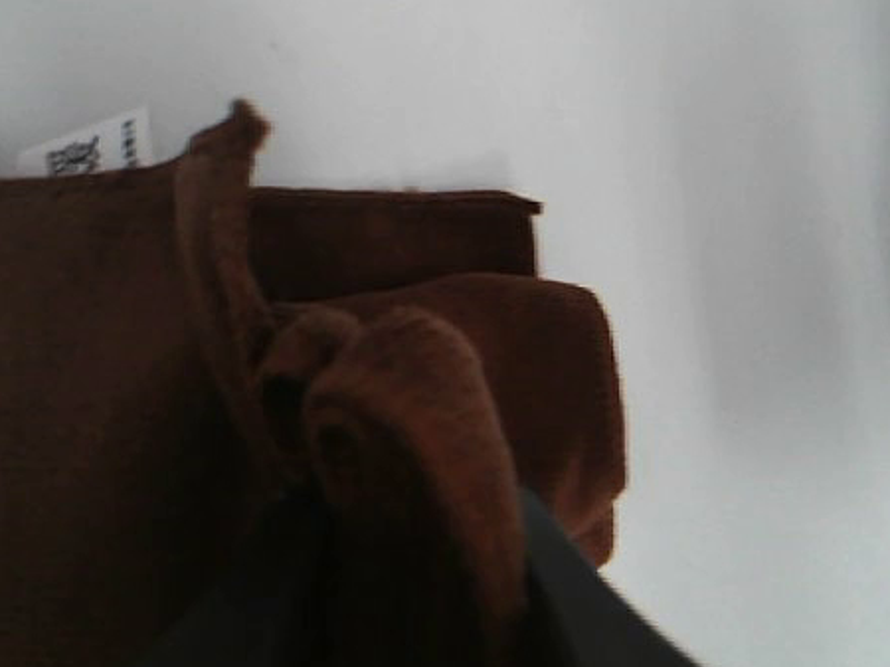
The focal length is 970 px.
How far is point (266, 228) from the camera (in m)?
0.237
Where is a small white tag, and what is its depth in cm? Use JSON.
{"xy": [113, 145], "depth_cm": 23.0}
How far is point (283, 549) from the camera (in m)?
0.099
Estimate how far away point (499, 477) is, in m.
0.096
